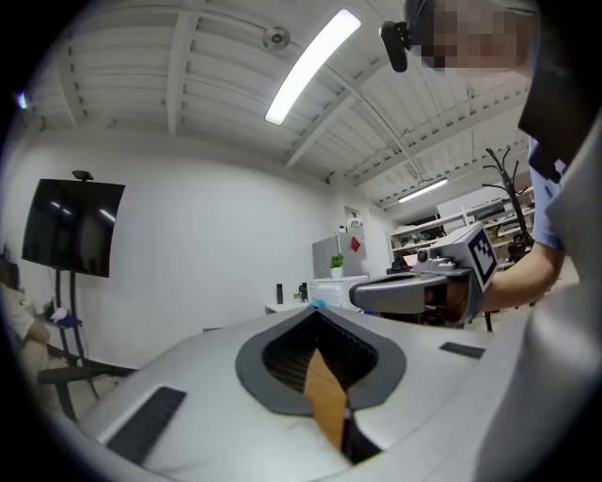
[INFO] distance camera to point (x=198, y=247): 1.12 m
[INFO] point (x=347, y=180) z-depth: 2.53 m
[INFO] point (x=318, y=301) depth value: 0.95 m
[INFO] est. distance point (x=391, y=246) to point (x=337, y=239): 2.48 m
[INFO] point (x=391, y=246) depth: 3.29 m
